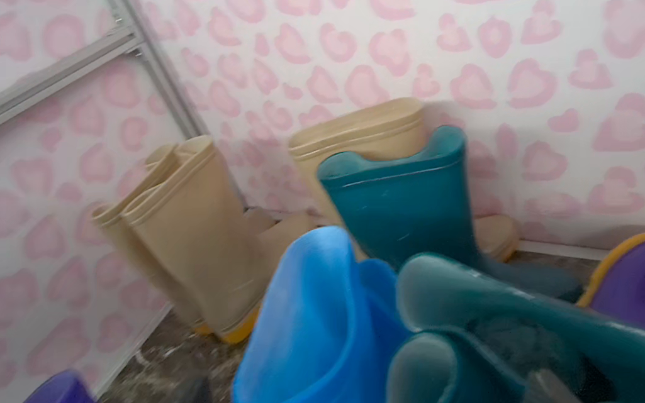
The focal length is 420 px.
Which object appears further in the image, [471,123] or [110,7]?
[110,7]

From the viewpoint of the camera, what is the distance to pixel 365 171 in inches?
16.45

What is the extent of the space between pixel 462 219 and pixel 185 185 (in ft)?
1.132

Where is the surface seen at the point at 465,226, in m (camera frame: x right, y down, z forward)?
(0.159, 0.024, 0.453)

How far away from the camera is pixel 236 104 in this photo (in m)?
0.776

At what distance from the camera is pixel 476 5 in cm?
46.0

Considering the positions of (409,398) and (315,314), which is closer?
(409,398)

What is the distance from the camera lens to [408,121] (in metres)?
0.465

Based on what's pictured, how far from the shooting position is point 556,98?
48.0 cm

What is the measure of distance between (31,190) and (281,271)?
22.03 inches

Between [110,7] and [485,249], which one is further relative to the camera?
[110,7]

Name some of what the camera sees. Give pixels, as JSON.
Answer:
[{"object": "blue boot", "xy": [319, 363]}, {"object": "teal boot", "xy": [549, 337]}]

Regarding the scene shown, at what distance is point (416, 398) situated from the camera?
0.707 feet

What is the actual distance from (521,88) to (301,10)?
0.317 m

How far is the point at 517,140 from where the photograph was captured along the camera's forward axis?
54.3 cm

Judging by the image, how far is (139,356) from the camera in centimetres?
74.5

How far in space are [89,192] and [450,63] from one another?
0.612 m

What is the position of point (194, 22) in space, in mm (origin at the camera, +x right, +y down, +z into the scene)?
(-208, -279, 698)
